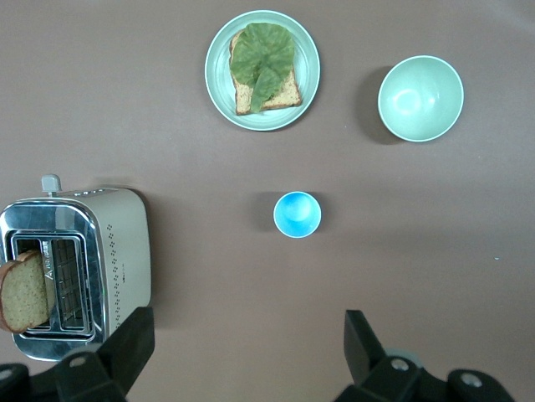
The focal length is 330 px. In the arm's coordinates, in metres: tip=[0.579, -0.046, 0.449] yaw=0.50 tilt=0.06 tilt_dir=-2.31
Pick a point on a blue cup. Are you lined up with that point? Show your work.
Blue cup: at (298, 211)
Where the gripper would land: (278, 214)
Error right in the picture ≈ 0.037 m
Error up in the picture ≈ 0.000 m
Picture right, in the arm's axes = (cos(yaw), sin(yaw)) = (cos(0.50), sin(0.50)) = (0.878, 0.479)
Picture up, in the arm's axes = (-sin(yaw), cos(yaw)) = (-0.479, 0.878)
Move = error right × picture right + error up × picture up = 0.037 × (0.878, 0.479) + 0.000 × (-0.479, 0.878) = (0.032, 0.018) m
Target = tip + move = (0.579, -0.046) + (0.032, 0.018) = (0.611, -0.028) m
Distance to move = √(0.032² + 0.018²) = 0.037 m
Lined up (within 0.02 m)? 0.037 ≥ 0.02, so no
